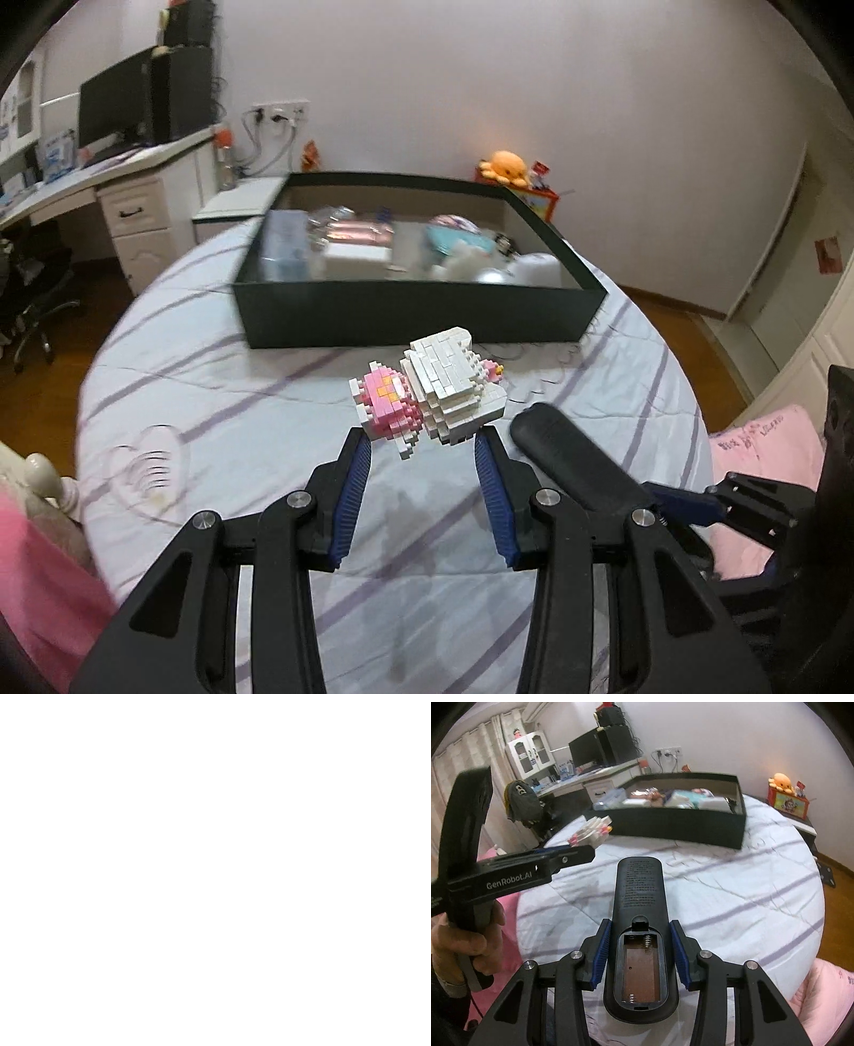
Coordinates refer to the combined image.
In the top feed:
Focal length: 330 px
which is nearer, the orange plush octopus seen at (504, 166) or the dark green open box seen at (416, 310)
dark green open box
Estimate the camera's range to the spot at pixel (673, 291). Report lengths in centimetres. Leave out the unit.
186.3
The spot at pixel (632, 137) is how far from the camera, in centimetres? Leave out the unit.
111.3
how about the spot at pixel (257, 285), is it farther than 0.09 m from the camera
Yep.
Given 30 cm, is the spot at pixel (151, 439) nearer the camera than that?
Yep.
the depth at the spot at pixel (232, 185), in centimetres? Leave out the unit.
107.5
